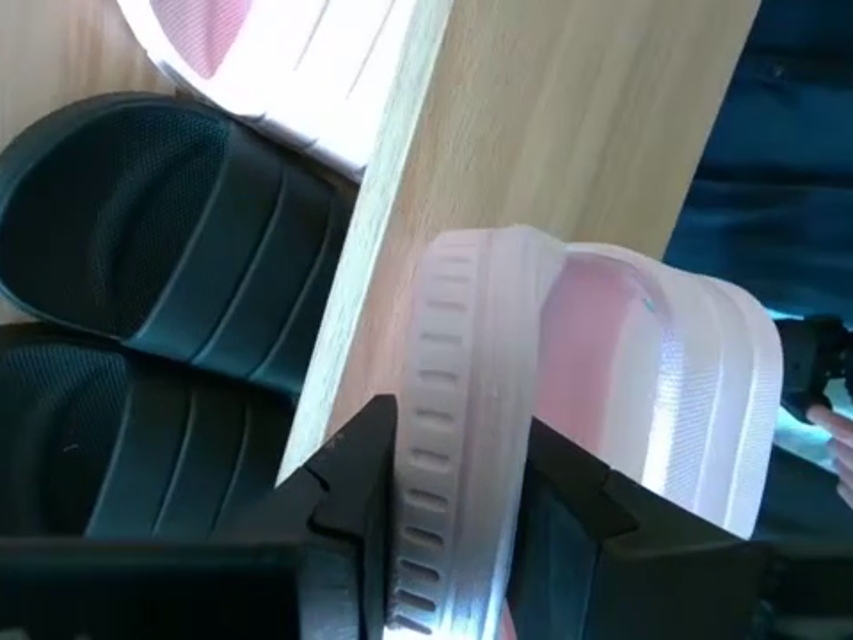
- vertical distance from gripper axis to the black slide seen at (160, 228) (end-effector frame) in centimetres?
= 1.5 up
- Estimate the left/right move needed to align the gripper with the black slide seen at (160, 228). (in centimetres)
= 10.0 to the left
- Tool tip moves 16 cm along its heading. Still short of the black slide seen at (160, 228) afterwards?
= nope
